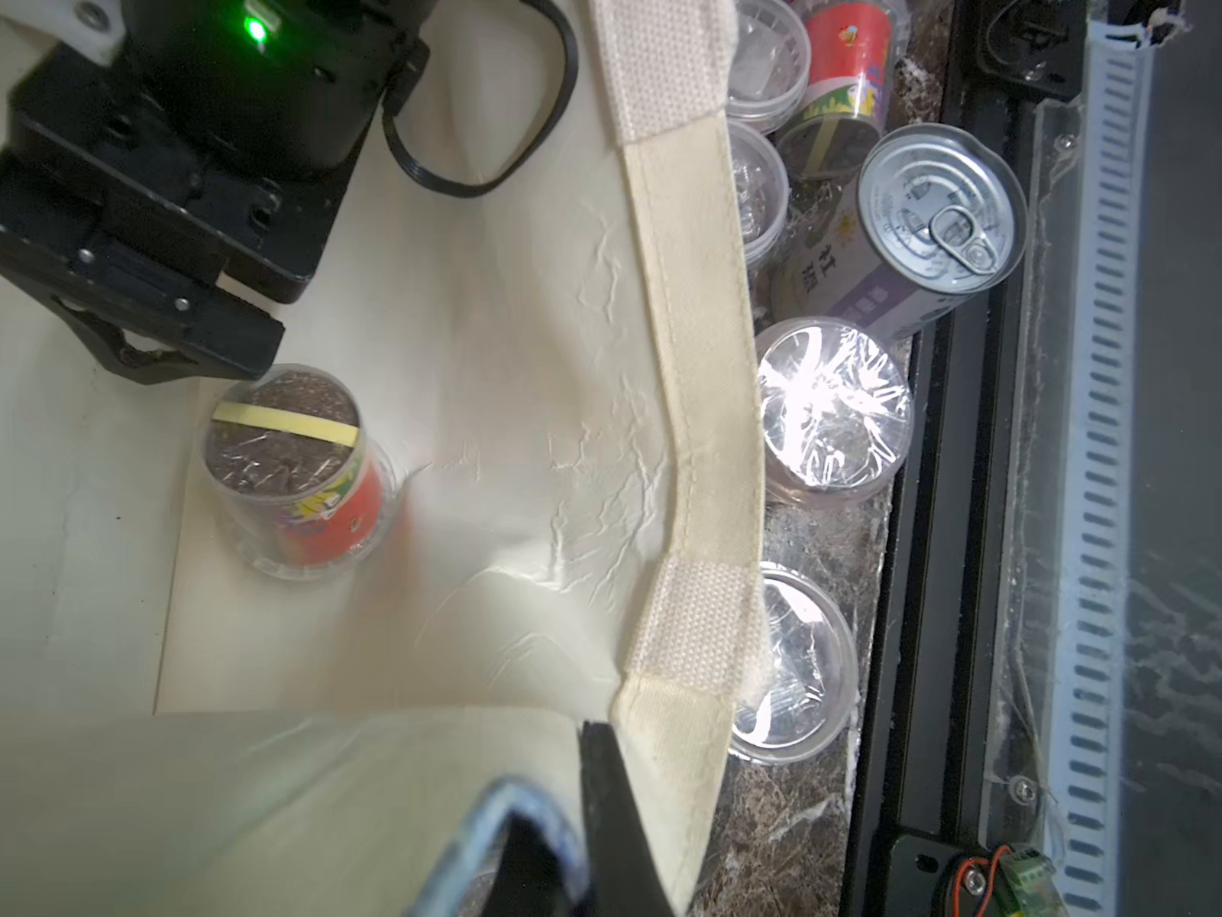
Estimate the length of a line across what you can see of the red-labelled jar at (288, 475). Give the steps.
True span ≈ 6.0 cm
Opposite edges: (223, 506), (370, 437)
Span in pixels = √((370 - 223)² + (506 - 437)²) = 162 px
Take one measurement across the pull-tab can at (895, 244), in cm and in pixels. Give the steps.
True span ≈ 6.4 cm
Opposite edges: (840, 199), (964, 301)
Span in pixels = √((964 - 840)² + (301 - 199)²) = 161 px
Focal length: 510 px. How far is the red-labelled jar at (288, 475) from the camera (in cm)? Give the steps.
Depth = focal length · true span / span in pixels = 510 · 6.0 / 162 = 18.9 cm
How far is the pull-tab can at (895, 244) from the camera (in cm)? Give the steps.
Depth = focal length · true span / span in pixels = 510 · 6.4 / 161 = 20.3 cm
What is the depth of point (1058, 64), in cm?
32.6
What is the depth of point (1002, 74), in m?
0.323
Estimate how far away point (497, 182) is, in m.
0.166
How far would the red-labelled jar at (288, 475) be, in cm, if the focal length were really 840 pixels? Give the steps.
Depth = focal length · true span / span in pixels = 840 · 6.0 / 162 = 31.1 cm
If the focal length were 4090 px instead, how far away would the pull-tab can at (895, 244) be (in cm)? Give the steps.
Depth = focal length · true span / span in pixels = 4090 · 6.4 / 161 = 162.6 cm
